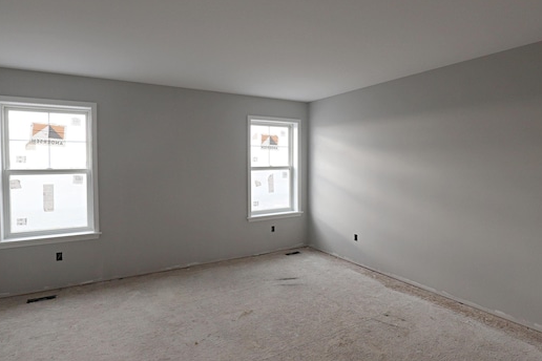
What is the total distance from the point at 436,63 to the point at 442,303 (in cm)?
252

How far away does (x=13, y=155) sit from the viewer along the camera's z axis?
3.62 m

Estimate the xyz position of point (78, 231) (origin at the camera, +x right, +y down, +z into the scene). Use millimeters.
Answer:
(-2332, 611, 3962)

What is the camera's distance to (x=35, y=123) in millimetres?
3715

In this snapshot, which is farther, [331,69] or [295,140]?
[295,140]

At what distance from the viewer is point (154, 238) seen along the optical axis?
4.36 m

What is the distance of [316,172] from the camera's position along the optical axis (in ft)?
17.8

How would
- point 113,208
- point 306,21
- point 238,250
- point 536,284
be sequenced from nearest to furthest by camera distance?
1. point 306,21
2. point 536,284
3. point 113,208
4. point 238,250

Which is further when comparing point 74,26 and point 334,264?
point 334,264

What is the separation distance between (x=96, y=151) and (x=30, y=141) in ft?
2.21

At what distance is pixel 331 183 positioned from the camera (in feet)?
16.8

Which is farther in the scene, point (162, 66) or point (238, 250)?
point (238, 250)

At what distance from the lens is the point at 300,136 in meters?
5.51

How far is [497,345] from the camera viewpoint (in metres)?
2.68

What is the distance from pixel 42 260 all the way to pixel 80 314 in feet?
3.27

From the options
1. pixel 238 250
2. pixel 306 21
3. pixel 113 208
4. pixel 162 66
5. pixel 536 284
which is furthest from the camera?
pixel 238 250

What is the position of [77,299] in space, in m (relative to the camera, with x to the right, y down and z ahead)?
(-2.07, 1.27, 3.53)

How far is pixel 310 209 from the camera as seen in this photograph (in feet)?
18.4

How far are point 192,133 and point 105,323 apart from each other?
2.52 meters

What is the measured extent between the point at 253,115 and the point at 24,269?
11.3ft

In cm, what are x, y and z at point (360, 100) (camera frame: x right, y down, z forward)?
(126, -113, 454)

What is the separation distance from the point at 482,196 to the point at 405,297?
132cm

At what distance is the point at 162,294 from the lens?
3.67m
